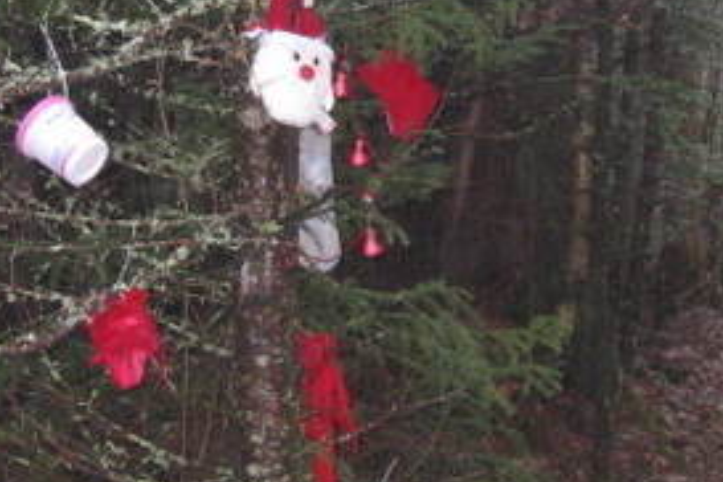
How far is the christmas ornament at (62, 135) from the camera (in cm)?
441.8
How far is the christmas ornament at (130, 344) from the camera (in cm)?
484.4
